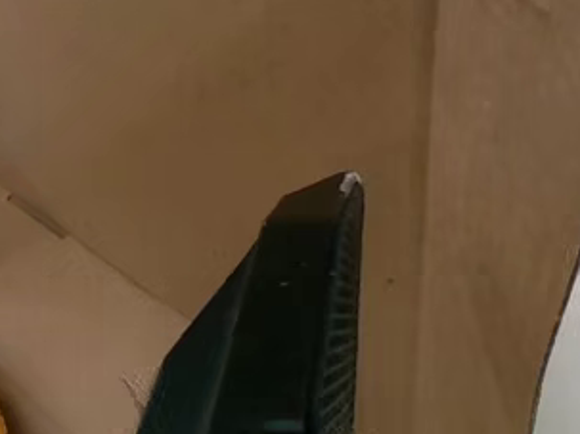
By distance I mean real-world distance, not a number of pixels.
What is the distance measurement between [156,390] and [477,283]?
0.051 meters

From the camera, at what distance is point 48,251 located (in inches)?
11.10

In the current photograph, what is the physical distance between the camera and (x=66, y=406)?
24.3cm

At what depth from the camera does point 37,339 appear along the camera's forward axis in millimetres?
259

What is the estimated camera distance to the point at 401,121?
11.3cm

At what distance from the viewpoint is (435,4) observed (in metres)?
0.095

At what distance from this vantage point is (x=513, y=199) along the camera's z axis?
0.086m

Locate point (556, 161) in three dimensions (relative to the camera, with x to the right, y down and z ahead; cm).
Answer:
(2.8, -0.6, 7.7)

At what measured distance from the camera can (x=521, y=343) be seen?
95mm

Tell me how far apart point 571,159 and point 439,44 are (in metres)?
0.030

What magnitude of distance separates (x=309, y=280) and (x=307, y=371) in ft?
0.033

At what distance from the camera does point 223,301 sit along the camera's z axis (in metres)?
0.073

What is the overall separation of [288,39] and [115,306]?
0.160 meters

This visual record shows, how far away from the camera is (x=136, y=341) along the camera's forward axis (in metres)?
0.251

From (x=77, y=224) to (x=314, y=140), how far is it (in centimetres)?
15.3

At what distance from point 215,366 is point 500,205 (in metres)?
0.041

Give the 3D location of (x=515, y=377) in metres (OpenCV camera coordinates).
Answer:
(0.030, 0.022, 0.100)

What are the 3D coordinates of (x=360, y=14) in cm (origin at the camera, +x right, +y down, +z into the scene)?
(1.0, -3.0, 10.7)
